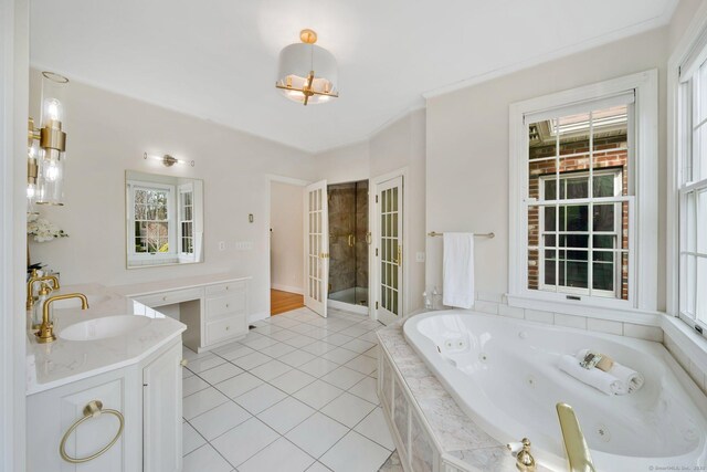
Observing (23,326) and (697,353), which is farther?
(697,353)

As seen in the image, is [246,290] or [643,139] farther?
[246,290]

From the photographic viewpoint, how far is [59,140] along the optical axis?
94cm

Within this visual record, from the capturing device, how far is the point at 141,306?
5.86 ft

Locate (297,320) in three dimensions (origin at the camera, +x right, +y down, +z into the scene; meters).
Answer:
(-0.81, 1.21, 4.01)

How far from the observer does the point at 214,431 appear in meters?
1.79

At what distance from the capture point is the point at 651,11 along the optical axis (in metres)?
1.72

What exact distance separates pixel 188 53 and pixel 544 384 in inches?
136

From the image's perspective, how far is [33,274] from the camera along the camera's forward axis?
1572 millimetres

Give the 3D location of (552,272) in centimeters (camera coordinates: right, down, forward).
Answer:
(157, 29, 219)

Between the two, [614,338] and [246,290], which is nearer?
[614,338]

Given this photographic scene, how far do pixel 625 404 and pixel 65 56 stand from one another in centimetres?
442

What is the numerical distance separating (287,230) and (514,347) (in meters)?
4.72

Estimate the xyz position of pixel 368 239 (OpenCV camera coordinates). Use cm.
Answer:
(22, 5, 403)

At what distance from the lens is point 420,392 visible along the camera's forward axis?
139 cm

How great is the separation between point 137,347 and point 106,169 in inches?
89.9

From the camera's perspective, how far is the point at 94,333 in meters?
1.54

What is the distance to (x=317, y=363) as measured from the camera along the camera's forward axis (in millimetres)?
2717

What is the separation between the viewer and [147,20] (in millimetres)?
1776

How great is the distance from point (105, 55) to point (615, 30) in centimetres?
367

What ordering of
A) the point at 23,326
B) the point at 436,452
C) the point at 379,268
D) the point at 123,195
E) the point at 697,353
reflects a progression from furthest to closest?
the point at 379,268 > the point at 123,195 > the point at 697,353 > the point at 436,452 > the point at 23,326

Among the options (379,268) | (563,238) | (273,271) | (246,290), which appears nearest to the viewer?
(563,238)

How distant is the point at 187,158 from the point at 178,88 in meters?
0.79
